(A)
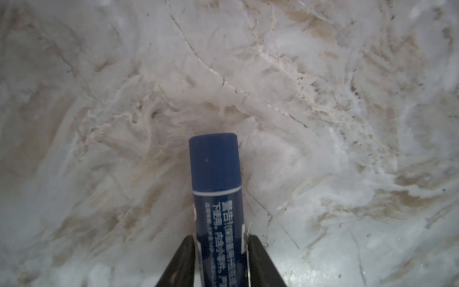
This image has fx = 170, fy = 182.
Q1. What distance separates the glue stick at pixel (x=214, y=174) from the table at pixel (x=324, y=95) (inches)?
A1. about 3.2 inches

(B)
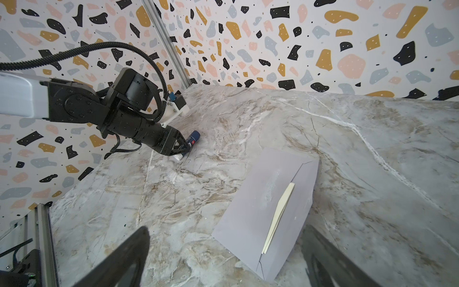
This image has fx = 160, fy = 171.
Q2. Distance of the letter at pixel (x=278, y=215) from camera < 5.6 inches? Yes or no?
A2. no

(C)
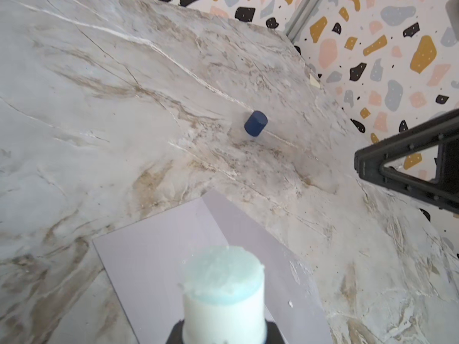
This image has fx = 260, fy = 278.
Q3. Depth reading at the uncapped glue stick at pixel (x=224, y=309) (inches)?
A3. about 2.4 inches

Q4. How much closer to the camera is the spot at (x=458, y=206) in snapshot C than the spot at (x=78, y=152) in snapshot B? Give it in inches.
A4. 17.5 inches

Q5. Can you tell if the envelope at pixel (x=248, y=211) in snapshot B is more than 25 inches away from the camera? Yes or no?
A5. no

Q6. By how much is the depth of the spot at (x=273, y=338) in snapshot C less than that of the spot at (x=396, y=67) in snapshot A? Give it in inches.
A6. 1.3 inches

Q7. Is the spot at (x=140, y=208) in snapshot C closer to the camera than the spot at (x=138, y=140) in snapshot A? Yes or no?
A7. no

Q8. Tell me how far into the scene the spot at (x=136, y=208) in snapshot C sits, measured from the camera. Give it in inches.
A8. about 9.2 inches

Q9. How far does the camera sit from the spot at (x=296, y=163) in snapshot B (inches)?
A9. about 13.4 inches

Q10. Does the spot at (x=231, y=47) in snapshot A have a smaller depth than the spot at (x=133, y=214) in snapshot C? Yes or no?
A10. yes

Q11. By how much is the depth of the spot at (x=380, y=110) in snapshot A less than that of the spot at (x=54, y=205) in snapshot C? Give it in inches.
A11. 3.7 inches

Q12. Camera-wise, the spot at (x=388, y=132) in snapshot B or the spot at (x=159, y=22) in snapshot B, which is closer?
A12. the spot at (x=388, y=132) in snapshot B

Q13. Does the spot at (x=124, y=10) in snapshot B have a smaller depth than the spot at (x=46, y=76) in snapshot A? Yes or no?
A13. no

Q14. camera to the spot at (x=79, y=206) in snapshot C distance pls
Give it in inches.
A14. about 8.3 inches

